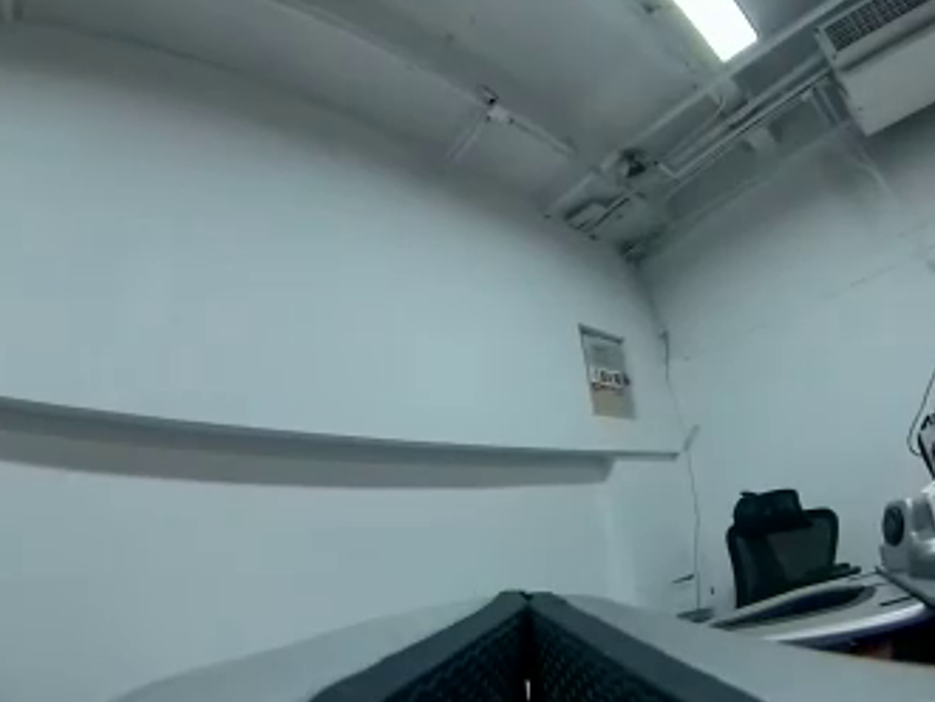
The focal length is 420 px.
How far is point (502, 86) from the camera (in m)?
1.921
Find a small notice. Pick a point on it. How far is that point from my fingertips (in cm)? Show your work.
Where the fingertips would meet: at (548, 576), depth ≈ 11.0 cm
Small notice: at (604, 372), depth ≈ 231.7 cm
Forward = object depth − fingertip depth = 231.7 − 11.0 = 220.7 cm
Right of the fingertips ≈ 46.7 cm
Down from the fingertips ≈ -10.1 cm
Distance = √(forward² + right² + down²) = √(220.7² + 46.7² + (-10.1)²) = 225.8 cm
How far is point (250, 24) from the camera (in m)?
1.263
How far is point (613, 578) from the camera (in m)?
2.016
